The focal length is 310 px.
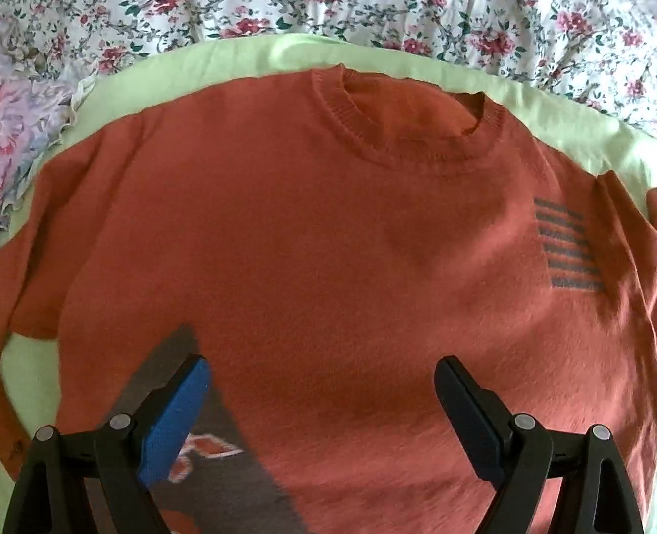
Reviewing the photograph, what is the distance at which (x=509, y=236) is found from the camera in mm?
200

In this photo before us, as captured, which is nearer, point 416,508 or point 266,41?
point 416,508

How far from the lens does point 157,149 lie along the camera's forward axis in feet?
0.66

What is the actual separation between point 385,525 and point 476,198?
22.6cm

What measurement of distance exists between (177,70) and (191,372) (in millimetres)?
297

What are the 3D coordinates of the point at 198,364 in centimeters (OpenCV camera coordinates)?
(-4.6, 3.4, 9.7)

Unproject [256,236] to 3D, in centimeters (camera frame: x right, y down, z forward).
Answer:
(-4.5, -1.9, 18.6)

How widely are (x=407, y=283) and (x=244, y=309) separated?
96 mm

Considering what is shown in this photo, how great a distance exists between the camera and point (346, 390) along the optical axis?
0.15 metres

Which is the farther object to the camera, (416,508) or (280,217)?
(280,217)

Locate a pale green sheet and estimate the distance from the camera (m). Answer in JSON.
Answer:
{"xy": [239, 56], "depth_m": 0.241}

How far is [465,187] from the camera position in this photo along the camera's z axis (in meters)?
0.21

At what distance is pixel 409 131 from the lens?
0.22 metres

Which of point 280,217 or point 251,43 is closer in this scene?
point 280,217

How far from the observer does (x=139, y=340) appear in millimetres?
150

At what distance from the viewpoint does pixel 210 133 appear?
211mm

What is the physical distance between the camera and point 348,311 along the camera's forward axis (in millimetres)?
171

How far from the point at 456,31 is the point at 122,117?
1.101 ft
